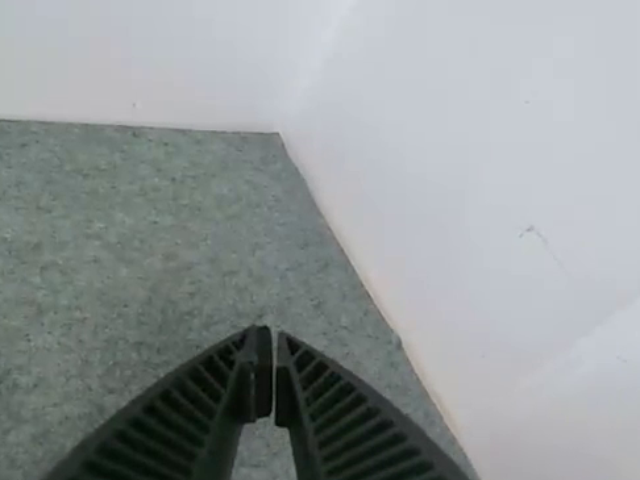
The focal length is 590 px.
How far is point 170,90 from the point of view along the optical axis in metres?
0.60

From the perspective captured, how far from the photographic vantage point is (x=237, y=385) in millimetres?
118

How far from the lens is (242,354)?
0.12 meters

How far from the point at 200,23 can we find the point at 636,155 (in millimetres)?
381

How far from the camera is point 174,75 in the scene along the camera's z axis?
585 millimetres

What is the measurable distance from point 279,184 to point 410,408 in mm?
282

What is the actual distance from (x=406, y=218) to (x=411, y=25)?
180 millimetres

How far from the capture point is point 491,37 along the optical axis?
0.49m

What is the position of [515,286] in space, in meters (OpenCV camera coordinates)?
(0.164, 0.039, 0.499)

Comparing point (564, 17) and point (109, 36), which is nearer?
point (564, 17)

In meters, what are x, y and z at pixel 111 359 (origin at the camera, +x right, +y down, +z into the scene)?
(-0.157, 0.090, 0.445)

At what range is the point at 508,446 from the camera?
52.0cm

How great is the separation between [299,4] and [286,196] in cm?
20.0

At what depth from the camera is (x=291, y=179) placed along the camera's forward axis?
690 mm

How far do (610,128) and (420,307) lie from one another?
9.42 inches

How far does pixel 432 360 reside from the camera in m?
0.58

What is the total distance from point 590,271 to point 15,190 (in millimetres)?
466

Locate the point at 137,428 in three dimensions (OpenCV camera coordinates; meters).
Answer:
(-0.030, 0.031, 0.097)

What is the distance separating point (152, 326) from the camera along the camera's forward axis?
1.573 ft

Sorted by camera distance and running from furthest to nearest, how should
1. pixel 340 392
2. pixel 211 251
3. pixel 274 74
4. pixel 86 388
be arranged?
pixel 274 74 > pixel 211 251 > pixel 86 388 > pixel 340 392

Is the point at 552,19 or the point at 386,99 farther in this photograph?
the point at 386,99

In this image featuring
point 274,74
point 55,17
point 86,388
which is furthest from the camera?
point 274,74

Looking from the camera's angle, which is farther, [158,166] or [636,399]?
[158,166]
